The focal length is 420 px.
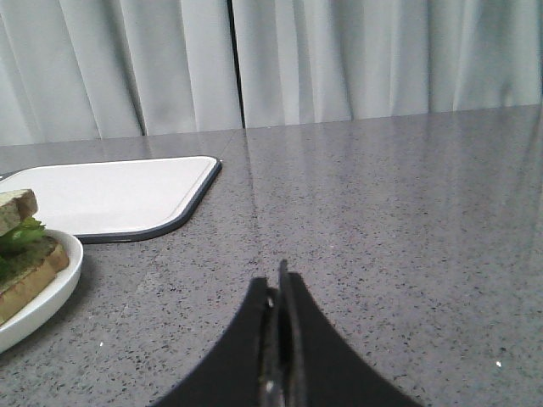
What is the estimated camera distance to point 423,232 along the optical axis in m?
0.35

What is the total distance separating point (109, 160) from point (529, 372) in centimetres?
59.7

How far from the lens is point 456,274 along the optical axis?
289mm

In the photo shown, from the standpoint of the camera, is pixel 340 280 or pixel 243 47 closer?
pixel 340 280

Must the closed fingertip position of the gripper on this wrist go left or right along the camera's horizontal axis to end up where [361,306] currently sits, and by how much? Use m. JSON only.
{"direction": "right", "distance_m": 0.056}

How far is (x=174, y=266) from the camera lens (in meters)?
0.34

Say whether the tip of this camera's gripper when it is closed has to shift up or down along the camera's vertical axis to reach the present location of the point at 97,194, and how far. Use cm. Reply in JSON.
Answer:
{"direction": "up", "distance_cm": 3.1}

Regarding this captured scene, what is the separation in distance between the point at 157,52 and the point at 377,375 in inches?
30.36

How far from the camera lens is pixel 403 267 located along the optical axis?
0.30 metres

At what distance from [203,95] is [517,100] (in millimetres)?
549

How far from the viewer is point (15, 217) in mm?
306

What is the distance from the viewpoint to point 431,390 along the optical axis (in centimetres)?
20.4

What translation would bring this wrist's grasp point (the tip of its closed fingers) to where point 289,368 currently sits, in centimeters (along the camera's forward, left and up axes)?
(-3.4, -0.1, -0.2)

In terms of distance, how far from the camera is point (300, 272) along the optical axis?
309 millimetres

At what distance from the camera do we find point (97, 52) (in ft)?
2.46

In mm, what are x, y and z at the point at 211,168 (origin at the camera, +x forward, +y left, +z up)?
(541, 74, 33)

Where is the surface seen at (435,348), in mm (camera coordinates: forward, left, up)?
(229, -91, -84)

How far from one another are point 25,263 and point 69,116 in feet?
1.84

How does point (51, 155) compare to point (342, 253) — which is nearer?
point (342, 253)

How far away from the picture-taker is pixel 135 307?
29.1 cm

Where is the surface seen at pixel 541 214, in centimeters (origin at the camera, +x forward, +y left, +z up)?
(35.6, -23.1, -1.8)

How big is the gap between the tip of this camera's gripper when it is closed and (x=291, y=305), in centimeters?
2.4

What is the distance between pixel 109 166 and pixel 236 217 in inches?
10.92

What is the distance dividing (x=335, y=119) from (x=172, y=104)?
30.6cm

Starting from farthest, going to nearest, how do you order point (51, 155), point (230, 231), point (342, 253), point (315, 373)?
point (51, 155) → point (230, 231) → point (342, 253) → point (315, 373)

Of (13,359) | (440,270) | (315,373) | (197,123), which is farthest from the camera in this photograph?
(197,123)

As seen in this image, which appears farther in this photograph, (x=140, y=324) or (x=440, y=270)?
(x=440, y=270)
